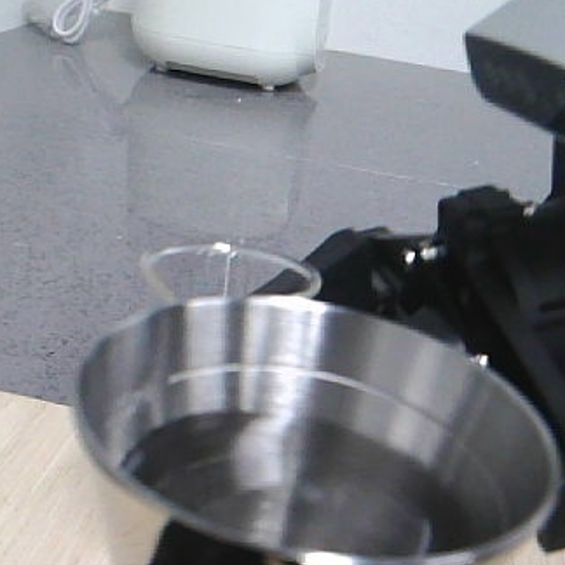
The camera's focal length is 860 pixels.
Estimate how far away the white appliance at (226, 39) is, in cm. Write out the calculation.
True size ≈ 20.1 cm
Opposite edges: (136, 39), (325, 39)
Size in pixels = 325 - 136 = 189 px
Depth = focal length × true size / size in pixels = 860 × 20.1 / 189 = 91.5 cm
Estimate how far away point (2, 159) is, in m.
0.620
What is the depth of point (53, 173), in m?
0.609
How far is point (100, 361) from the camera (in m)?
0.088
